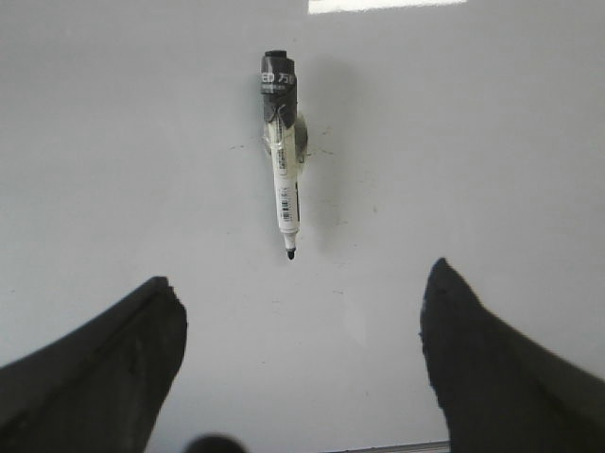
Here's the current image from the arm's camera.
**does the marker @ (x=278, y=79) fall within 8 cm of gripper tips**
no

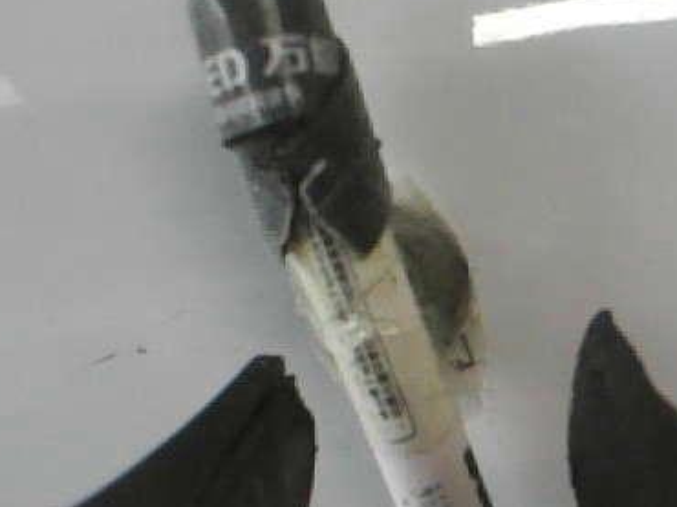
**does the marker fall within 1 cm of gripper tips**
no

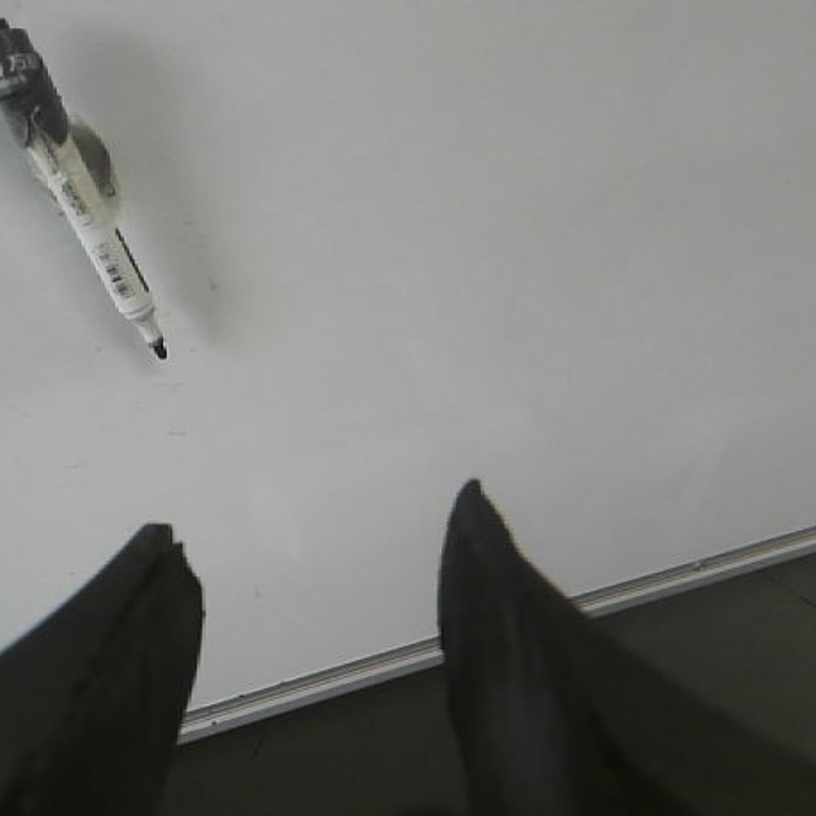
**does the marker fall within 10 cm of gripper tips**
no

